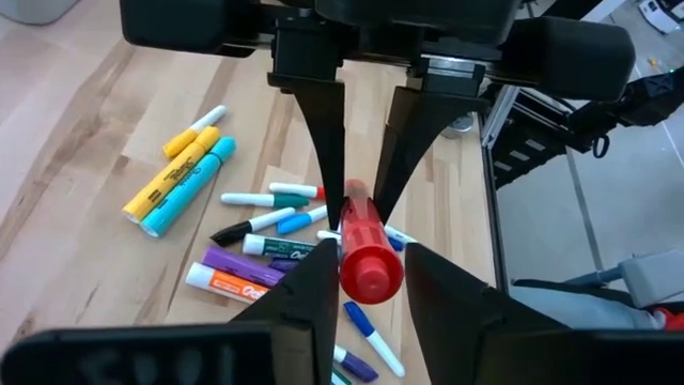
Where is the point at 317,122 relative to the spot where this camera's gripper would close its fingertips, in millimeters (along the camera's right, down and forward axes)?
(-21, -49, 33)

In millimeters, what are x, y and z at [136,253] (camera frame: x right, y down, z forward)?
(-174, 49, 286)

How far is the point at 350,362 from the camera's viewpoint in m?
0.311

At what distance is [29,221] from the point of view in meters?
0.265

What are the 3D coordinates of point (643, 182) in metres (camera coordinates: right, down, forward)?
(2.345, -0.105, 2.685)

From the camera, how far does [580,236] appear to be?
2020 mm

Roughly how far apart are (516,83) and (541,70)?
26mm

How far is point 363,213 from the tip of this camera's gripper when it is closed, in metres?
0.026

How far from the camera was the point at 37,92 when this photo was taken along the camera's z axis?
12.17 inches

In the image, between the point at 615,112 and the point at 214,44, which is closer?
the point at 214,44

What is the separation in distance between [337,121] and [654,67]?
5.039 m

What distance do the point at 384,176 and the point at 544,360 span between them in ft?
0.385

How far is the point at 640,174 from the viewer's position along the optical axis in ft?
8.939

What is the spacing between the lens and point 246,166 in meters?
0.366

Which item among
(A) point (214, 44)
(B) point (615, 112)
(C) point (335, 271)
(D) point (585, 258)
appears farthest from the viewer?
(D) point (585, 258)

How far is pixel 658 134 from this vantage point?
10.722 feet

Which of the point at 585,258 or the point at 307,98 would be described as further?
the point at 585,258

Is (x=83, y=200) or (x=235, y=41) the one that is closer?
(x=235, y=41)

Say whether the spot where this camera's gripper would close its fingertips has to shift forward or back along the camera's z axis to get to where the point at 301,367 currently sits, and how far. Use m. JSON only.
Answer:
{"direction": "back", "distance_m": 0.053}

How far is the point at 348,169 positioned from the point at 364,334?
19.0cm

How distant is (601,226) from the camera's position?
2.166 m

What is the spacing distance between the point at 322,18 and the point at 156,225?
235mm

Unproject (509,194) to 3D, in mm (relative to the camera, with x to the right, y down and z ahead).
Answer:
(910, -9, 1910)

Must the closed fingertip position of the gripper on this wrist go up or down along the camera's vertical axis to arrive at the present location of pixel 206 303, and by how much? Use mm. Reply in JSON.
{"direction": "down", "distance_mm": 72}

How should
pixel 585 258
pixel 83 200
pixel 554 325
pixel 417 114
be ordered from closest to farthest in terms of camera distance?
pixel 554 325, pixel 417 114, pixel 83 200, pixel 585 258

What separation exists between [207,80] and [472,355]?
0.407 m

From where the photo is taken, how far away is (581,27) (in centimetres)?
12.5
